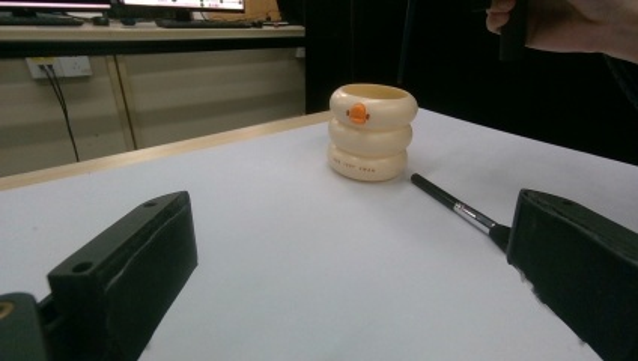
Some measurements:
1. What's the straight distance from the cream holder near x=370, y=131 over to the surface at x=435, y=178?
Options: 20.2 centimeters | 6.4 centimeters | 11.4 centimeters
11.4 centimeters
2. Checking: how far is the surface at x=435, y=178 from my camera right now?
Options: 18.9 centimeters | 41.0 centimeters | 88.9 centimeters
41.0 centimeters
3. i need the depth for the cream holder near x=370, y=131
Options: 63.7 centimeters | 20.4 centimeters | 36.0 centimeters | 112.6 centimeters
36.0 centimeters
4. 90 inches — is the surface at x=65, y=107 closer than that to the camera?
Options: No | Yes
Yes
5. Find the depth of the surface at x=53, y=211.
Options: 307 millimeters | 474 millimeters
307 millimeters
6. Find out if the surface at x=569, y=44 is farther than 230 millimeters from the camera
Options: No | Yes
Yes
